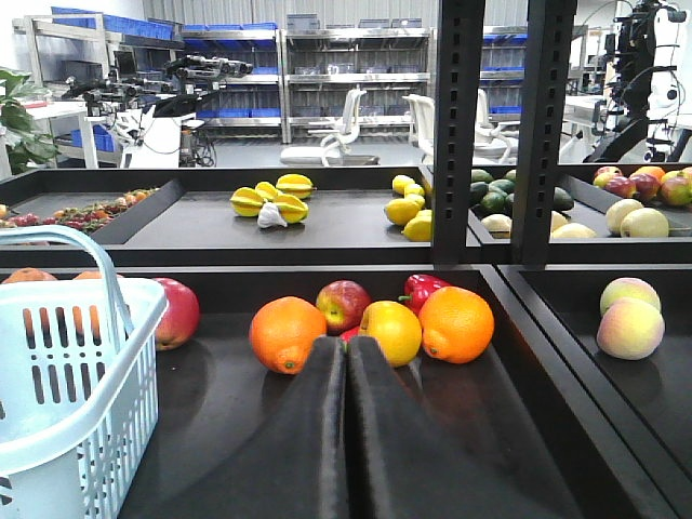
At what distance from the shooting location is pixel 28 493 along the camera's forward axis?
32.9 centimetres

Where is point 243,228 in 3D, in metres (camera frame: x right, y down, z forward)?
(-0.254, -0.057, 1.256)

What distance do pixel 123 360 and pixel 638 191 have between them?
1389 mm

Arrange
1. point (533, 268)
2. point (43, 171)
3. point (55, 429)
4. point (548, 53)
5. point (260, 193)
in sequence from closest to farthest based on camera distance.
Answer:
point (55, 429) → point (548, 53) → point (533, 268) → point (260, 193) → point (43, 171)

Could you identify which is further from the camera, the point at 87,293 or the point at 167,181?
the point at 167,181

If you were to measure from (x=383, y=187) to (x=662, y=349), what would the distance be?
1.012 meters

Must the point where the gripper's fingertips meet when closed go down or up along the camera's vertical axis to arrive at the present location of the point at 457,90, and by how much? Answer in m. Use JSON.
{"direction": "up", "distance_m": 0.263}

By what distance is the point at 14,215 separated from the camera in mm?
1389

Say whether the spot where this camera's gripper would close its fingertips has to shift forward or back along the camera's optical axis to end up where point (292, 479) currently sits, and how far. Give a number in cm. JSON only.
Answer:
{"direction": "back", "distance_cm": 5.5}

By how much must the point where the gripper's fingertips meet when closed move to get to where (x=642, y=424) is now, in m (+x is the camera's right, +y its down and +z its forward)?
(0.250, 0.117, 0.349)

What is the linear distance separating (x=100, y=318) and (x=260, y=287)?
29.5 centimetres

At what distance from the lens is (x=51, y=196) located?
159.3 centimetres

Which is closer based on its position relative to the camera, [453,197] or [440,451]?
[440,451]

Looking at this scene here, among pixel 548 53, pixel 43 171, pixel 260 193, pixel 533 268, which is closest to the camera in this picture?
pixel 548 53

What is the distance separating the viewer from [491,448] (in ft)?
1.772

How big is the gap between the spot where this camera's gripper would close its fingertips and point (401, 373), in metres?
0.562

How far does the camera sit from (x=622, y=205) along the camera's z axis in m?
1.146

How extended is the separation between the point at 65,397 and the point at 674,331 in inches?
30.70

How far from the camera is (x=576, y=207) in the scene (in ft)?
4.580

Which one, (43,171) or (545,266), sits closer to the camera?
(545,266)

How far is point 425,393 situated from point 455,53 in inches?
18.25

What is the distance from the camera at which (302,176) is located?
1.512 metres

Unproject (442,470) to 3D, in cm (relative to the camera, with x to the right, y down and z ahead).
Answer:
(1.2, 2.8, 6.9)

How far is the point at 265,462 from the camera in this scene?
0.070 metres

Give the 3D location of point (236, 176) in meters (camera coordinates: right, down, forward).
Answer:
(-0.349, -0.231, 1.613)

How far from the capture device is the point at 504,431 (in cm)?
56.4

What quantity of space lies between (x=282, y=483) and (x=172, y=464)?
50.8 centimetres
